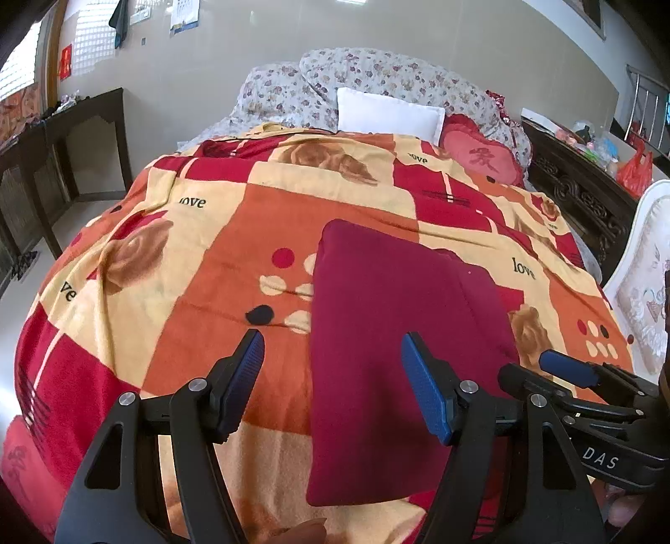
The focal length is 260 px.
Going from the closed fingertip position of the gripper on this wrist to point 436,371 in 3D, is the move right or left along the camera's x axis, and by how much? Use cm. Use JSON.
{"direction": "right", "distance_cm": 3.9}

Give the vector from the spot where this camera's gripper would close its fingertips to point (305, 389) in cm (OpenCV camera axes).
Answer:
(-2.1, 6.3, 6.8)

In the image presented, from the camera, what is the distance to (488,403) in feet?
0.209

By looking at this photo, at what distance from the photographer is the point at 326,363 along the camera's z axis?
170mm

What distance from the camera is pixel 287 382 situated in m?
0.200

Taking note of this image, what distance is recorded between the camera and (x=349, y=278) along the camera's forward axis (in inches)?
8.50

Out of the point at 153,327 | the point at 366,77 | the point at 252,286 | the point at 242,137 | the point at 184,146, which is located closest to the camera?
the point at 153,327

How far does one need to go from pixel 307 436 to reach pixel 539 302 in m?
0.373

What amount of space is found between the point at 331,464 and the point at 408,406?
0.194 feet

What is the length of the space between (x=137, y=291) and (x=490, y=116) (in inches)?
51.71

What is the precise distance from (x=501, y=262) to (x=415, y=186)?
0.261 meters

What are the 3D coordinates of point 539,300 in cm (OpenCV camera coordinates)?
(32.5, 4.4, 30.0)

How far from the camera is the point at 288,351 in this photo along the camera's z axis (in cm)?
22.1

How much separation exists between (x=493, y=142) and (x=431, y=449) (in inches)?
45.00

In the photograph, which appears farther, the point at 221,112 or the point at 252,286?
the point at 221,112

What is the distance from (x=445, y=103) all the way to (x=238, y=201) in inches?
37.33

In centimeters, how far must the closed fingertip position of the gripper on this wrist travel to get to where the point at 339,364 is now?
4.4

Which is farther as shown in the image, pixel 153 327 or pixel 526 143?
pixel 526 143

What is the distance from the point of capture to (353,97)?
78.1cm

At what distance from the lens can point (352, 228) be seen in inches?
10.51

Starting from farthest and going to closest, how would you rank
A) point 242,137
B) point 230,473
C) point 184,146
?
1. point 184,146
2. point 242,137
3. point 230,473

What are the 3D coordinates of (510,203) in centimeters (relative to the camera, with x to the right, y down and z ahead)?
(45.9, -17.6, 52.2)

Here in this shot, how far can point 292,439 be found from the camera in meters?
0.167

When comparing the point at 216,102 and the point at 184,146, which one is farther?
the point at 216,102

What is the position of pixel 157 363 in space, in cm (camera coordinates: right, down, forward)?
(-15.7, 8.2, 18.3)

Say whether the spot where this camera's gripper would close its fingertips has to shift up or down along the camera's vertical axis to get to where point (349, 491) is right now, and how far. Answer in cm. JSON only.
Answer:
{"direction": "down", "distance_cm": 8.9}

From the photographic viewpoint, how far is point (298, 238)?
32.5 centimetres
